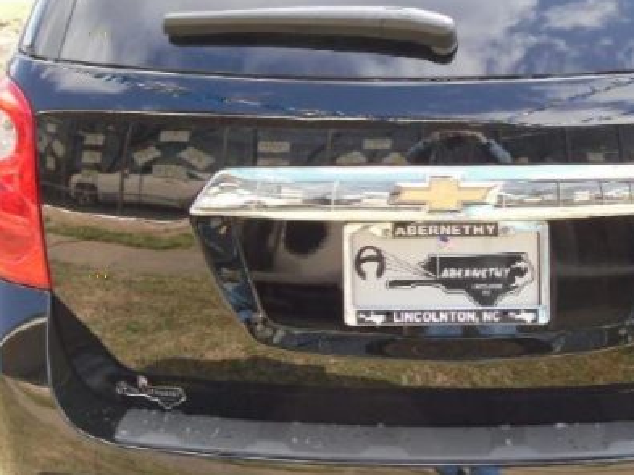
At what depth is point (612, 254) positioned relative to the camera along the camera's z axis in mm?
1904

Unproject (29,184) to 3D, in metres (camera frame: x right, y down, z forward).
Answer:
(-0.51, -0.09, 2.10)

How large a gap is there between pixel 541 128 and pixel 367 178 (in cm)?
30

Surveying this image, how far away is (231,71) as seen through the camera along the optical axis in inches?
77.7

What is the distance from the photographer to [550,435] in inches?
77.3

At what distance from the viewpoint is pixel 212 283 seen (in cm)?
200

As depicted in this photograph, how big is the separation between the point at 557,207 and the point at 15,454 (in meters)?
1.10

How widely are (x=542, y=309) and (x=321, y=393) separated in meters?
0.41

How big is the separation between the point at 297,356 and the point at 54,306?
0.46 metres

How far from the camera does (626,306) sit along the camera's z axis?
1.93 metres

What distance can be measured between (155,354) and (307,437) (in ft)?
1.01

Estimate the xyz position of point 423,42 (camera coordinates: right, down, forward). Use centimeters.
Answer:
(18, -33, 193)

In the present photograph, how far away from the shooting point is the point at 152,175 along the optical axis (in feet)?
6.55

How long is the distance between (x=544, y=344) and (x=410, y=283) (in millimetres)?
253

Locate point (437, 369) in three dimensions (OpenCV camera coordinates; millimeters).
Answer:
(208, 225, 1989)

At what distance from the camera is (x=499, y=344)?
1.97 meters

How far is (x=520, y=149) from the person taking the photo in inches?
73.7

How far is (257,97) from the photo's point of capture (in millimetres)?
1940
